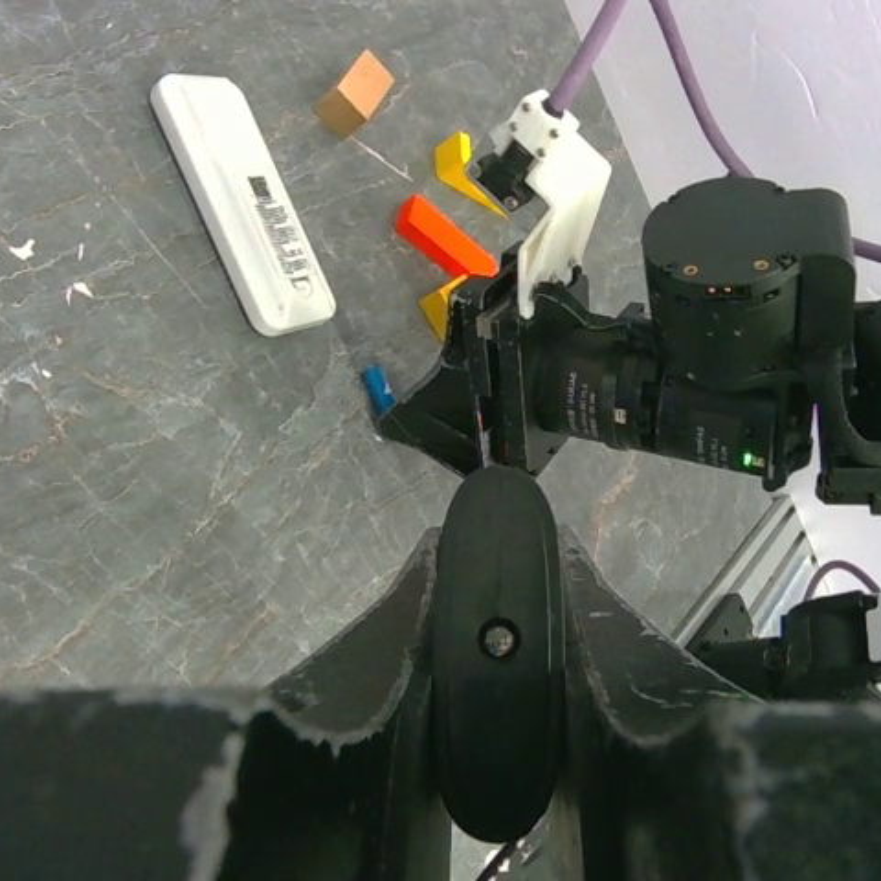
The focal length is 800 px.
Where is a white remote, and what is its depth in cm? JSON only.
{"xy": [199, 101], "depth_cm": 37.7}
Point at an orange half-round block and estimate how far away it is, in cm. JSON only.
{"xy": [426, 228], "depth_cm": 48.9}
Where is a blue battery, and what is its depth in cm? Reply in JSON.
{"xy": [377, 384], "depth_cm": 43.2}
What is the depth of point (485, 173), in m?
0.314
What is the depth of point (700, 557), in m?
0.666
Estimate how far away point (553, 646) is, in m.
0.093
